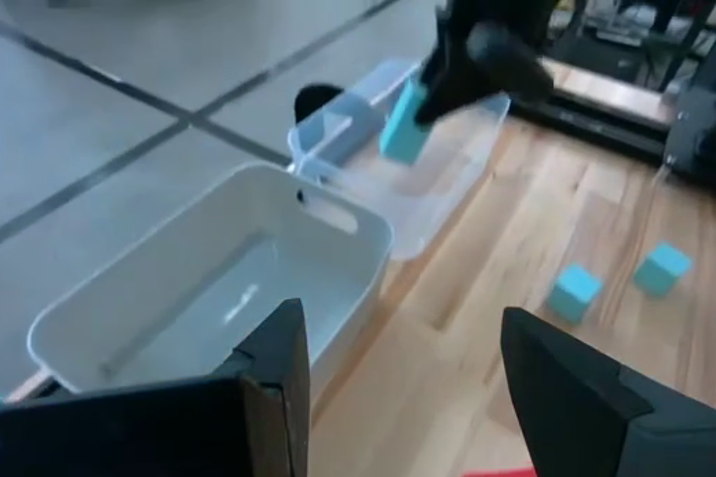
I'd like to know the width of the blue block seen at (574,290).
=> About 2.9 centimeters.
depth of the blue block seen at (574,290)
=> About 34.9 centimeters.
